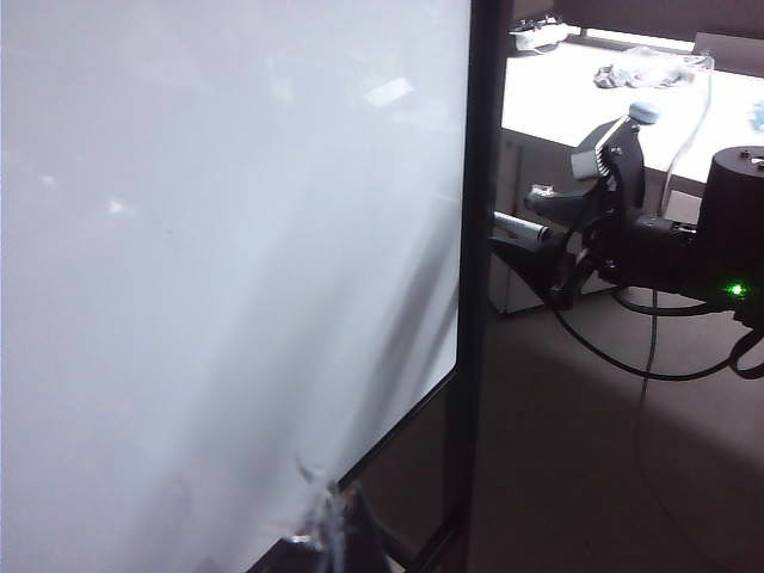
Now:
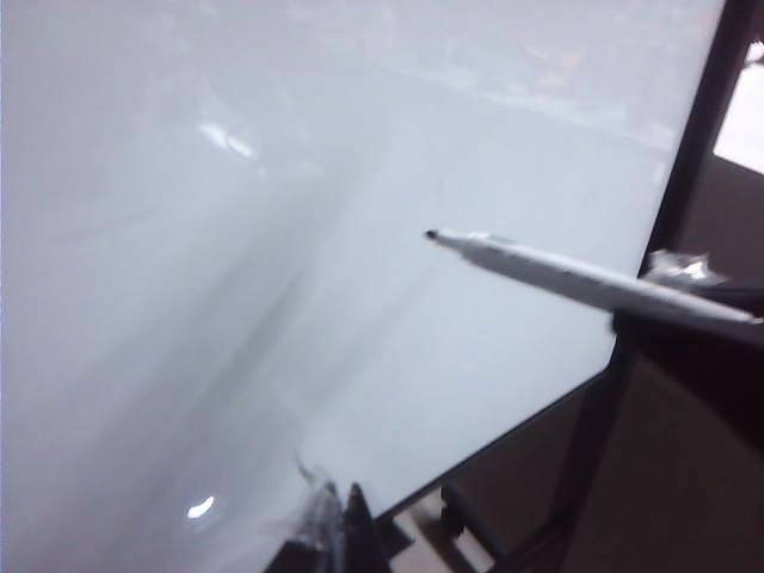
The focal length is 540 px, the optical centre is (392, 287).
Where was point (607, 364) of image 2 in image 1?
[454, 362]
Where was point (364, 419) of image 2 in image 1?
[161, 505]
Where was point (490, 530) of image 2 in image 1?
[399, 539]
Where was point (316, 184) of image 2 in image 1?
out of view
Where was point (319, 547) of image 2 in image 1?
on the gripper
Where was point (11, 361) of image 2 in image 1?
out of view
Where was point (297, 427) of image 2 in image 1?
[61, 543]
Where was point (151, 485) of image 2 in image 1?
out of view
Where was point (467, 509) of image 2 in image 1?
[373, 523]
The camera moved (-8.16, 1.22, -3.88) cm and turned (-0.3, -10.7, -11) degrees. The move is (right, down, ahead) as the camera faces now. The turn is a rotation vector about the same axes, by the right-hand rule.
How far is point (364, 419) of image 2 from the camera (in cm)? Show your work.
Same point in image 1: (161, 505)
Lens distortion: small
Corrected for the turn = (161, 505) rotated by (0.3, 10.7, 11) degrees = (239, 452)
Parallax in x = 239 - 364 = -125 px
Pixels from centre = 239 - 392 = -153 px
Depth = (focal length · move right - pixels from centre · move ahead) / parallax = (540 · (-8.16) - (-153) · (-3.88)) / (-125) = (-4406.4 - 593.64) / (-125) = -5000.04 / (-125) = 40.0 cm
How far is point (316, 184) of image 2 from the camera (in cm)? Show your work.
Same point in image 1: out of view, so can't triangulate
Depth ≈ 28.1 cm
